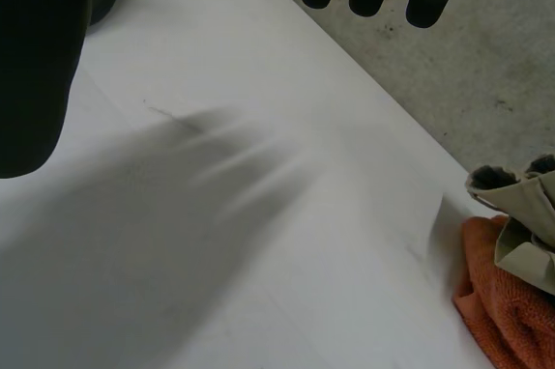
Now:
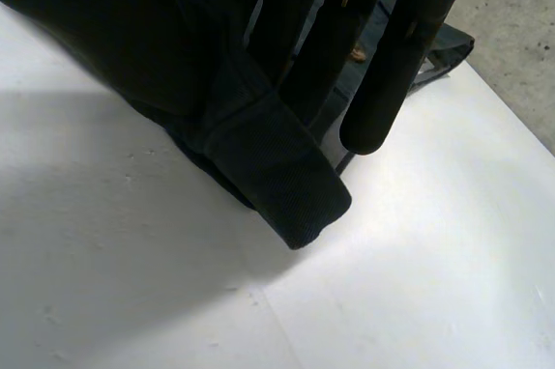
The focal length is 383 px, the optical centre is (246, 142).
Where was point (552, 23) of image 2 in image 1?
[392, 10]
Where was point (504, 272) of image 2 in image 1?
[364, 202]
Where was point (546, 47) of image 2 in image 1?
[391, 29]
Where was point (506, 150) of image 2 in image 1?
[368, 115]
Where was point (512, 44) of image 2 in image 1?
[368, 28]
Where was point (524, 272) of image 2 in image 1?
[377, 199]
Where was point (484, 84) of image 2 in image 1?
[352, 61]
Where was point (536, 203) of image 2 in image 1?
[388, 151]
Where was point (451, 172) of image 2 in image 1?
[327, 141]
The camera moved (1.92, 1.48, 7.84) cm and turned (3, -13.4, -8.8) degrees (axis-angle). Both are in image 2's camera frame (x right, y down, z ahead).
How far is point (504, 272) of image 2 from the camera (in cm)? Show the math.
Same point in image 1: (364, 202)
Lens distortion: small
With the camera's turn undone = (364, 202) rotated by (-3, 13.4, 8.8) degrees = (459, 257)
Disparity in x = 459 − 504 = -45 px
Pixels from centre = 459 − 246 = 213 px
Depth = (focal length × move right − pixels from centre × move ahead) / disparity = (383 × 1.92 − 213 × 7.84) / (-45) = (735.36 − 1669.92) / (-45) = -934.56 / (-45) = 20.8 cm
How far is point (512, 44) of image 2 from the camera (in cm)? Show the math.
Same point in image 1: (368, 28)
Lens distortion: small
With the camera's turn undone = (368, 28) rotated by (-3, 13.4, 8.8) degrees = (491, 67)
Disparity in y = 67 − 44 = 23 px
Pixels from centre = 67 − 142 = -75 px
Depth = (focal length × move down − pixels from centre × move ahead) / disparity = (383 × 1.48 − (-75) × 7.84) / 23 = (566.84 − (-588)) / 23 = 1154.84 / 23 = 50.2 cm
